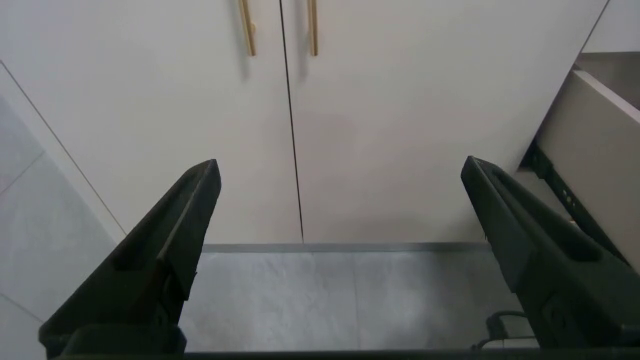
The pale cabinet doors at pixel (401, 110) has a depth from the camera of 51.2 cm.
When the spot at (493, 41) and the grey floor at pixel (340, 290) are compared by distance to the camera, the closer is the spot at (493, 41).
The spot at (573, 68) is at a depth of 48.5 cm.
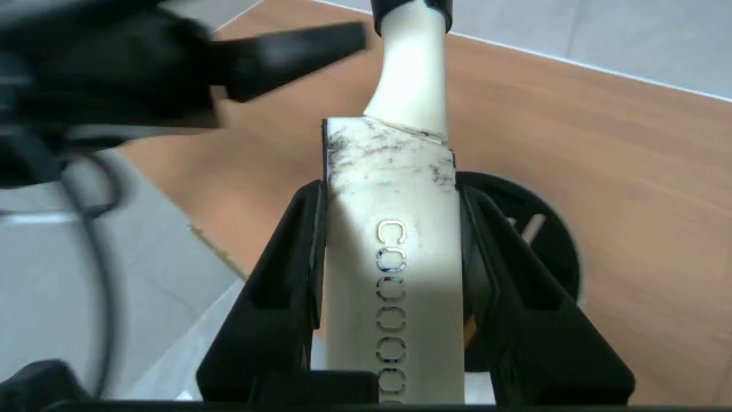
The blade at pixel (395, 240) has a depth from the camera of 11.7 cm.
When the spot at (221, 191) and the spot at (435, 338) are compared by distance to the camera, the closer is the spot at (435, 338).
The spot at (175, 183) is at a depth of 67.2 cm.
